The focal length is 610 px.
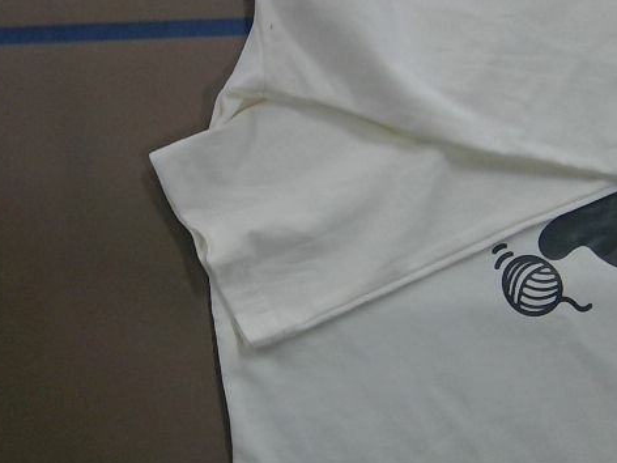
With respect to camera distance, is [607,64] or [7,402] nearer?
[7,402]

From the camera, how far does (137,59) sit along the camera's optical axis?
309 millimetres

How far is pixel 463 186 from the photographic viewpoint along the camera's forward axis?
12.39 inches

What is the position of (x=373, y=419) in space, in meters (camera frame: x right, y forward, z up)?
(0.031, 0.298, -0.090)

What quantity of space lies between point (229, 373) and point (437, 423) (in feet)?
0.336

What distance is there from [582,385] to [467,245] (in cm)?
8.6

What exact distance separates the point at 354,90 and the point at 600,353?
7.03 inches

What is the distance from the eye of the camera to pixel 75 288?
0.958 ft

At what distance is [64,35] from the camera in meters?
0.306

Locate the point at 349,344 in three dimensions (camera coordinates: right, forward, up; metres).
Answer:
(0.020, 0.302, -0.055)

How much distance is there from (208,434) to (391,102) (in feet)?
0.616

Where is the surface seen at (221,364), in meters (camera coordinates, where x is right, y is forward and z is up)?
(-0.042, 0.296, -0.064)

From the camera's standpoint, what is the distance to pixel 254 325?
0.299m

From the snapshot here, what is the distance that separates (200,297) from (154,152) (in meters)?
0.076

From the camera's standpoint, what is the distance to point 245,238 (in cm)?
29.9

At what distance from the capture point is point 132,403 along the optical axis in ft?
0.949

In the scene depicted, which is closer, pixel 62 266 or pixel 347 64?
pixel 62 266

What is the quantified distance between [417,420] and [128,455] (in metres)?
0.138

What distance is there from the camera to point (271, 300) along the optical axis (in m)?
0.301

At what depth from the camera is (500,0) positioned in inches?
12.92

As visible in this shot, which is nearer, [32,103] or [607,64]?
[32,103]
